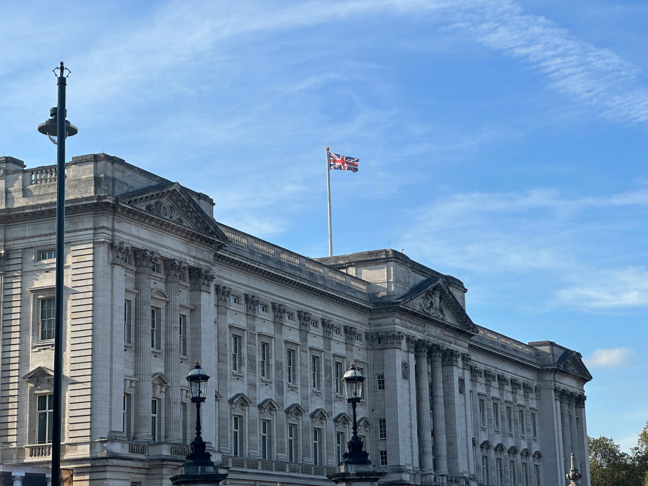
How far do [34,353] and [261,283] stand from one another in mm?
20241

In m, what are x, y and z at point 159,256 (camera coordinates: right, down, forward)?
(-8.96, 0.71, 58.84)

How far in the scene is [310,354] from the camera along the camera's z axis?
77312 mm

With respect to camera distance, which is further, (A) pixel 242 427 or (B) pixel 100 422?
(A) pixel 242 427

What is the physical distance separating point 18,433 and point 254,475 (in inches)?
689

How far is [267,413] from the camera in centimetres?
7100

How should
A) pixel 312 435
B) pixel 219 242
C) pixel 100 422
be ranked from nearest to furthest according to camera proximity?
pixel 100 422 → pixel 219 242 → pixel 312 435

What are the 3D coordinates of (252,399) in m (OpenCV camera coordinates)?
(-4.58, 9.99, 69.31)

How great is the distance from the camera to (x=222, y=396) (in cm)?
6575

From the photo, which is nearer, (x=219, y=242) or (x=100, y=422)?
(x=100, y=422)

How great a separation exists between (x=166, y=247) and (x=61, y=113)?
31.9 meters

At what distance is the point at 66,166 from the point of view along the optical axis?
184 feet

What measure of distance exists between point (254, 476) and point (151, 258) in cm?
1690

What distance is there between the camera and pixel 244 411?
224 ft

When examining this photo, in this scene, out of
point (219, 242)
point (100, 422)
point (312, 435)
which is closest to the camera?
point (100, 422)

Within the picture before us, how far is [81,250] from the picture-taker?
55.0 meters

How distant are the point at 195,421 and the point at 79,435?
10.5 metres

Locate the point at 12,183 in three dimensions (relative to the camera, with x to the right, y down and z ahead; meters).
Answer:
(-16.61, -3.18, 57.72)

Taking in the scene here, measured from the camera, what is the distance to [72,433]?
5284 centimetres

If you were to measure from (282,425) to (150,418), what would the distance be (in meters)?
17.3

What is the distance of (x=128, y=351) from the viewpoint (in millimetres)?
56094

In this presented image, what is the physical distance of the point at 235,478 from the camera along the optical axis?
65000 millimetres

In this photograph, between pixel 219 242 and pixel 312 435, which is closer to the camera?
pixel 219 242
